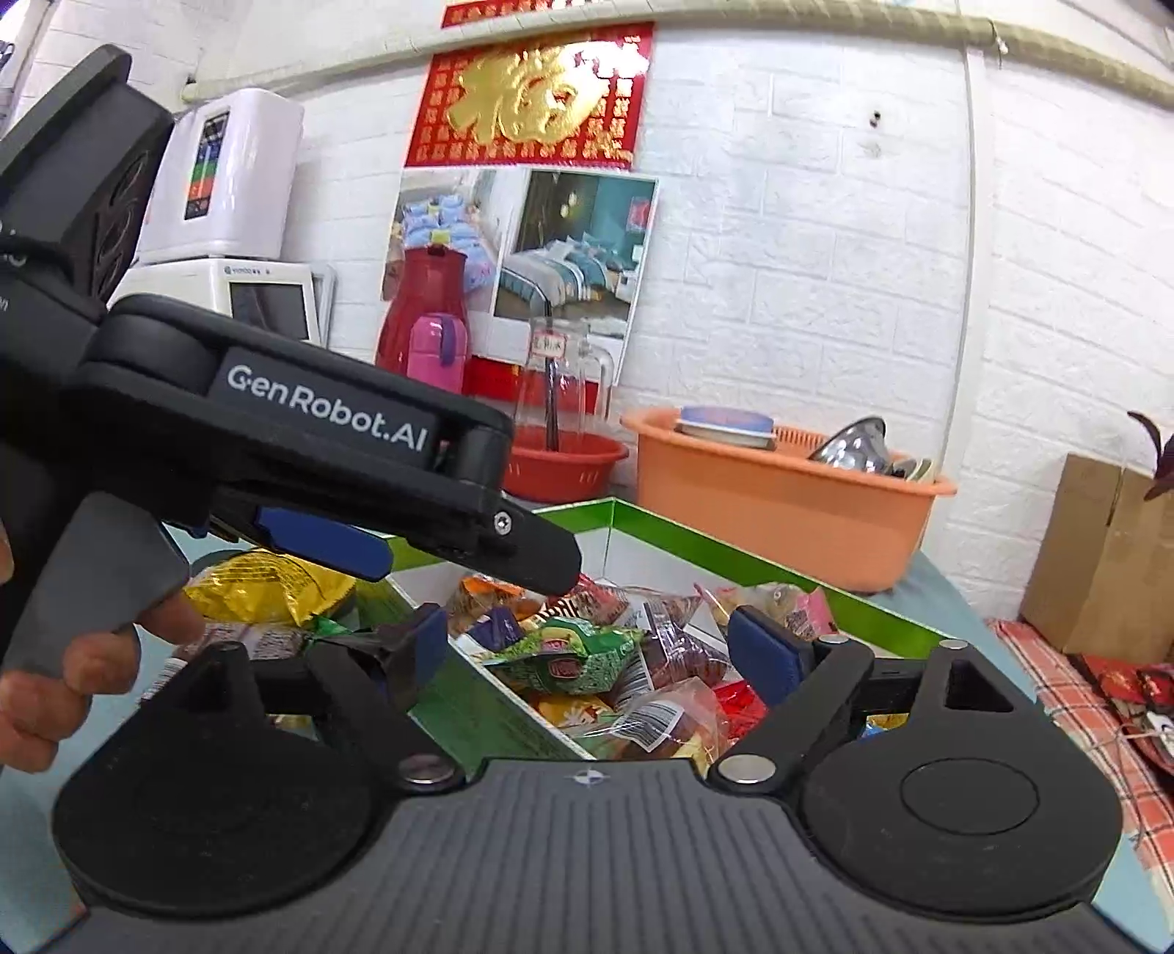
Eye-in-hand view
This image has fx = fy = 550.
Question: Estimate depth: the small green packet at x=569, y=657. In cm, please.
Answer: 20cm

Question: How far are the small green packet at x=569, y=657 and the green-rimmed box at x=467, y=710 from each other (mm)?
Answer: 46mm

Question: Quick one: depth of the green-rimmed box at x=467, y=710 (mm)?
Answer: 195mm

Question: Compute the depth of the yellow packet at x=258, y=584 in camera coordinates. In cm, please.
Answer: 26cm

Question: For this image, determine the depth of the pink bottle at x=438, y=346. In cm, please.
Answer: 54cm

